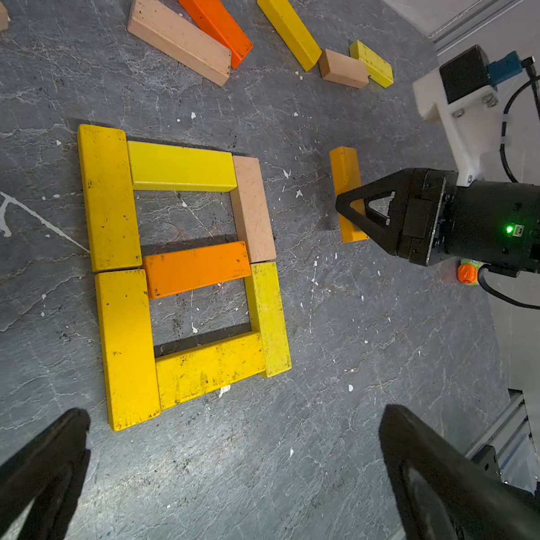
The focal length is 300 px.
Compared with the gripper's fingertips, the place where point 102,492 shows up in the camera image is lower.
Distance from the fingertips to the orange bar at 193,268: 13.9 cm.
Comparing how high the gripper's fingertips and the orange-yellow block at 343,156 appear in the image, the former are lower.
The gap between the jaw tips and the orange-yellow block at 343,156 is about 27.3 cm.
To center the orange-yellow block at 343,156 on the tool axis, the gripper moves 10.8 cm right and 3.7 cm up.
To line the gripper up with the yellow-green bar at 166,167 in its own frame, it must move 4.3 cm up.
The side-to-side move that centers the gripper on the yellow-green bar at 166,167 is 5.1 cm left.
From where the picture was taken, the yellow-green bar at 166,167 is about 22.3 cm away.
